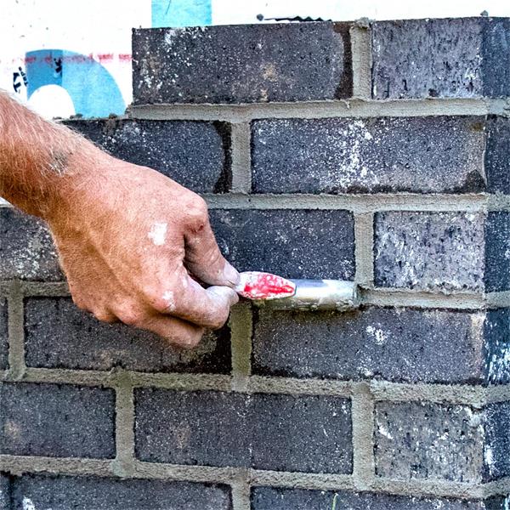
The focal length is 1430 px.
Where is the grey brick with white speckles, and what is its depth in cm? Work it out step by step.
Position in the image: (369, 155)
Edges: (252, 155), (483, 154)
Apparent size = sqrt((483 - 252)**2 + (155 - 154)**2) = 231 px
Real size ~ 19.8 cm
Distance = focal length * real size / apparent size = 1430 * 19.8 / 231 = 122.6 cm
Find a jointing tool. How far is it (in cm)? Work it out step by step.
Position in the image: (297, 292)
Edges: (236, 286), (358, 299)
Apparent size = sqrt((358 - 236)**2 + (299 - 286)**2) = 123 px
Real size ~ 10.4 cm
Distance = focal length * real size / apparent size = 1430 * 10.4 / 123 = 120.9 cm
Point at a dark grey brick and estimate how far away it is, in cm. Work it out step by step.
Position in the image: (375, 346)
Edges: (255, 343), (500, 348)
Apparent size = sqrt((500 - 255)**2 + (348 - 343)**2) = 245 px
Real size ~ 21.1 cm
Distance = focal length * real size / apparent size = 1430 * 21.1 / 245 = 123.2 cm
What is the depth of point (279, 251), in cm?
124.5
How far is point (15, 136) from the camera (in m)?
1.121
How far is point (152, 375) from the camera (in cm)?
128.3
